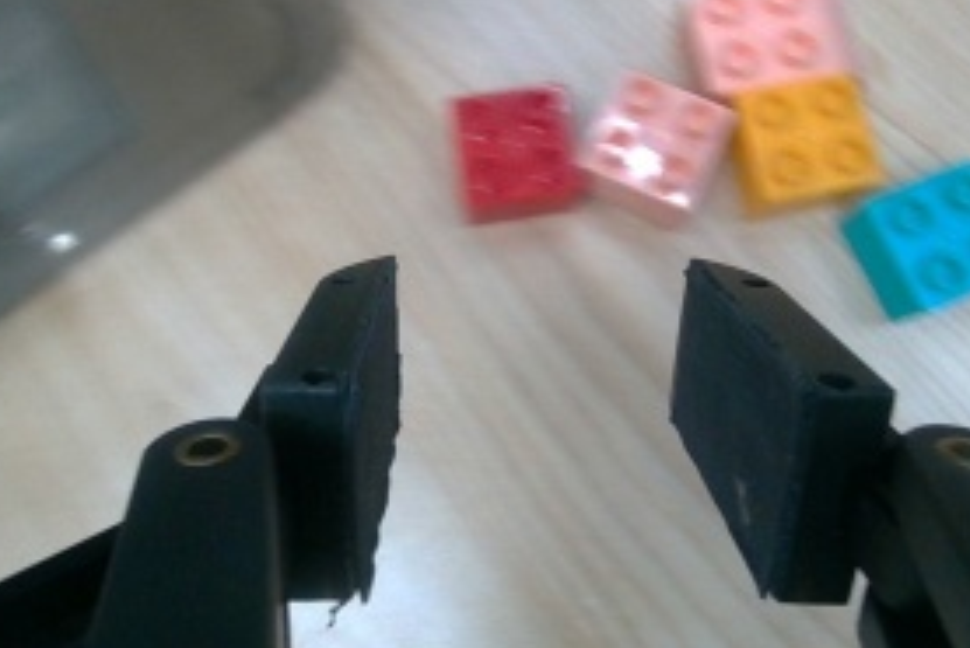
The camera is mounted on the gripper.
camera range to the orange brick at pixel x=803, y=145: 20.0 centimeters
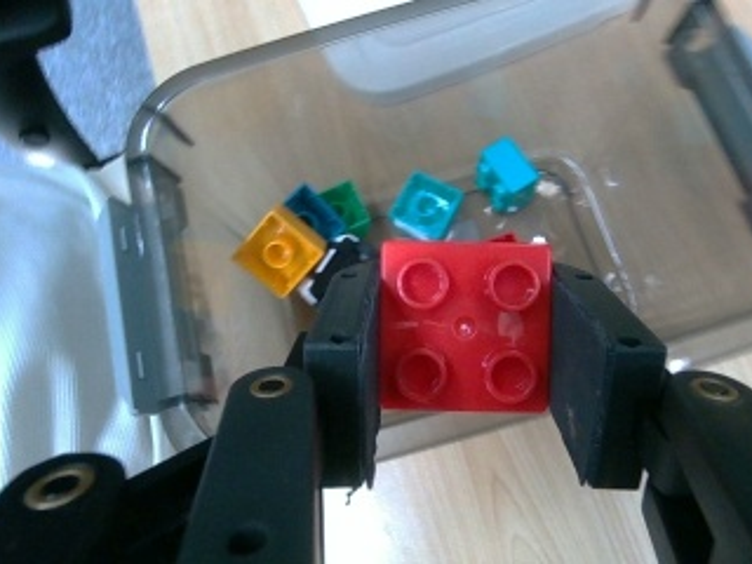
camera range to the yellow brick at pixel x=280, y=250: 24.5 centimeters
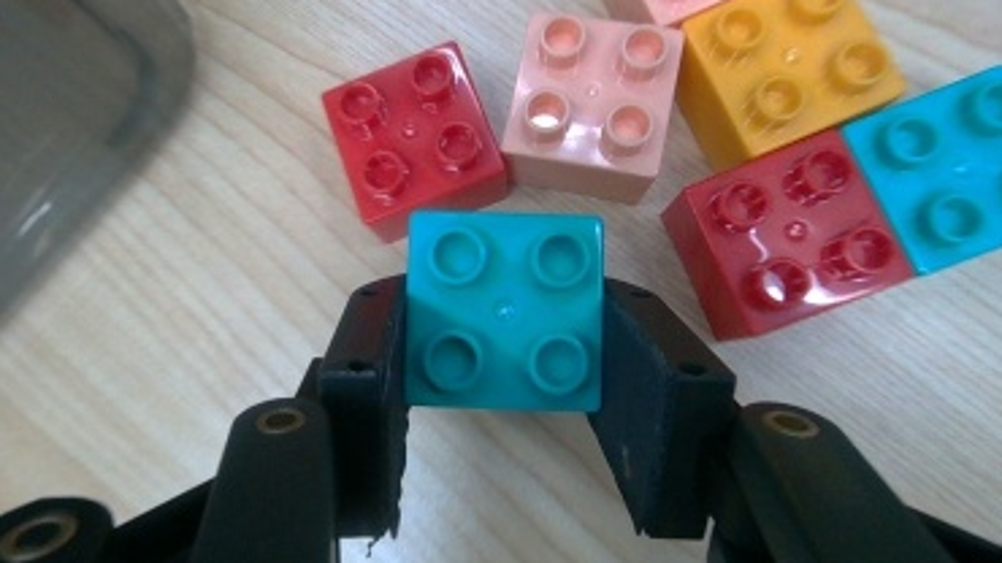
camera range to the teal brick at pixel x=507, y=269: 9.5 centimeters
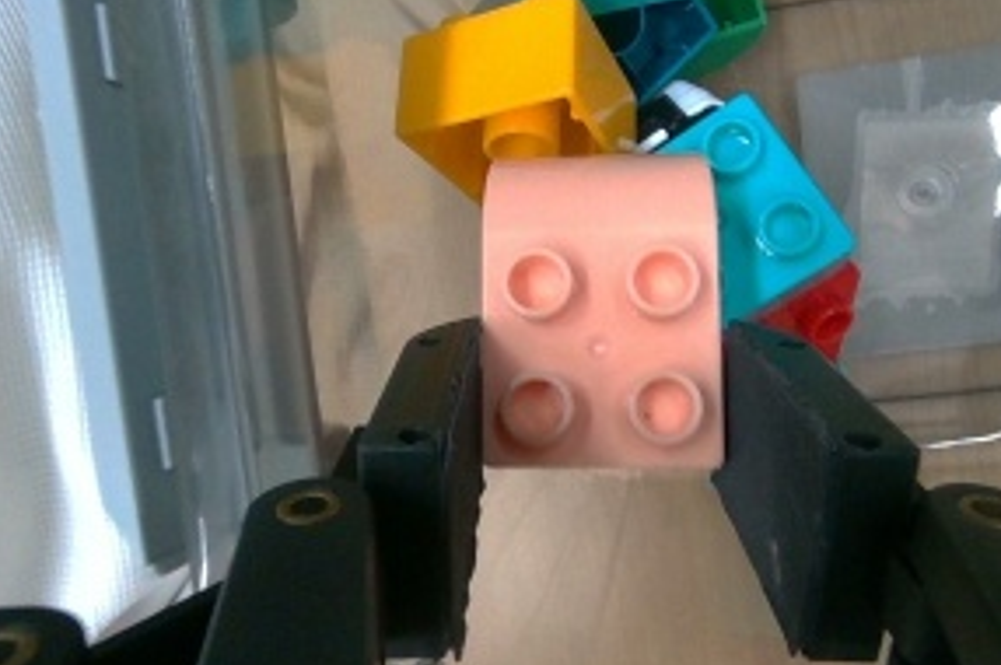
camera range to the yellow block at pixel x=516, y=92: 12.0 centimeters
